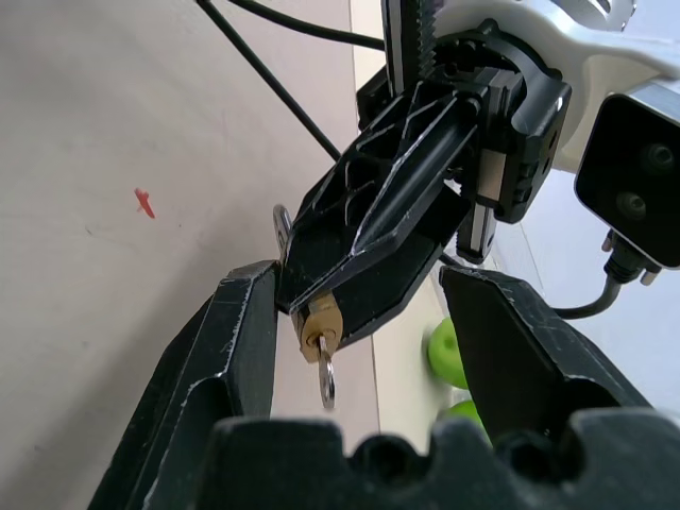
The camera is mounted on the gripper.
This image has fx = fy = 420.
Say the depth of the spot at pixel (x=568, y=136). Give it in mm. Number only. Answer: 138
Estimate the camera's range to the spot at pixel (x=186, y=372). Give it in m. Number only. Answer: 0.063
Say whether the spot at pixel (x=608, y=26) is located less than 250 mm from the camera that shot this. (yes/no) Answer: Yes
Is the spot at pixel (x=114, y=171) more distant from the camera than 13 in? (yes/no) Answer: No
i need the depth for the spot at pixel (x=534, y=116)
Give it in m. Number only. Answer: 0.111
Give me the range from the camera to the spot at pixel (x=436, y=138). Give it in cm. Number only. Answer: 10.5
